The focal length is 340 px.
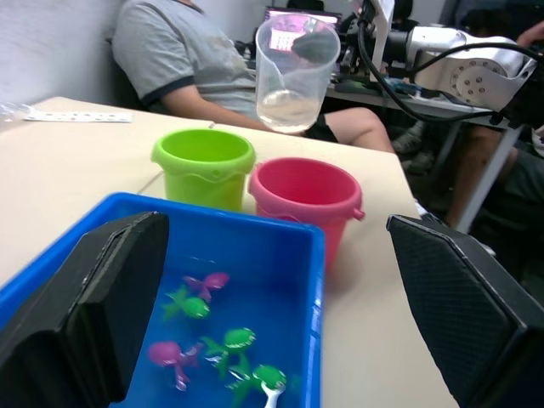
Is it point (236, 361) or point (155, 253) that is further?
point (236, 361)

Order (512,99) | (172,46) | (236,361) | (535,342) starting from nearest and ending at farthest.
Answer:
(535,342), (236,361), (512,99), (172,46)

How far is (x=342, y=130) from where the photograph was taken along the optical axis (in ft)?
3.402

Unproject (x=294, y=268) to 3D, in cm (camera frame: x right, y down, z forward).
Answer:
(2.3, 6.0, 29.9)

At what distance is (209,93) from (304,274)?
83.5cm

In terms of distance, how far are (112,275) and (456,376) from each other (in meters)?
0.072

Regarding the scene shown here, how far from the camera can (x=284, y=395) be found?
8.69 inches

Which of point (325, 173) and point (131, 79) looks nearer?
point (325, 173)

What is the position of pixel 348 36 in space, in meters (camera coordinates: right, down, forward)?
(0.092, -0.194, 0.387)

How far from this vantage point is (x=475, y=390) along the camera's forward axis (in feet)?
0.206

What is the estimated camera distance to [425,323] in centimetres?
7.9

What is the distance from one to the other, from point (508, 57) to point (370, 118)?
702 mm

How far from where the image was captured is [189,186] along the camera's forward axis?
0.367 metres

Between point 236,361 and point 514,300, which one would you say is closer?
point 514,300

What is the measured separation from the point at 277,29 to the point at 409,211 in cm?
32.2

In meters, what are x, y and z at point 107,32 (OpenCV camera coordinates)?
(-0.461, -0.483, 0.945)

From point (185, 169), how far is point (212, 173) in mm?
29

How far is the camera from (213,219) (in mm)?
296

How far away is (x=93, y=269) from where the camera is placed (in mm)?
61

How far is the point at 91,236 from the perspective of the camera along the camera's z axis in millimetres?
71

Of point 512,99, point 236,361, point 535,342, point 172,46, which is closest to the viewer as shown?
point 535,342

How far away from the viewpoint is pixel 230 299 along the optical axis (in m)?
0.302

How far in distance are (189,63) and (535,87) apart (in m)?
0.806
